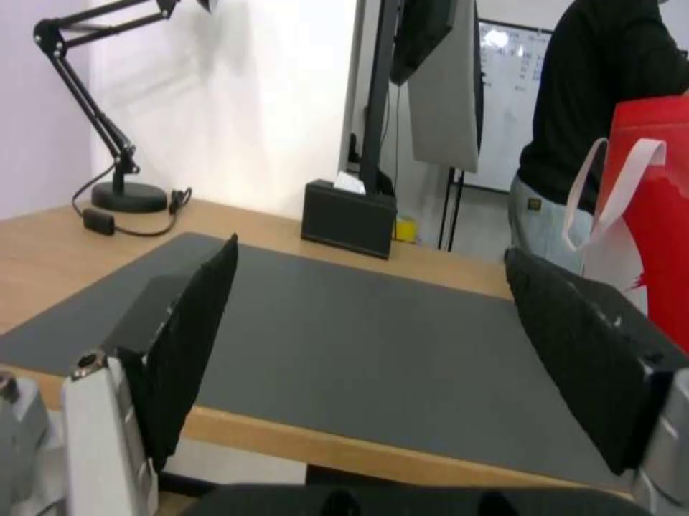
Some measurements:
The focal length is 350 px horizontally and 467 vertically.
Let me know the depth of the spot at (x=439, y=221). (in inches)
126.6
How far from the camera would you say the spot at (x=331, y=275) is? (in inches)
24.2
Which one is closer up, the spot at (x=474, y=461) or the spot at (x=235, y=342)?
spot at (x=474, y=461)
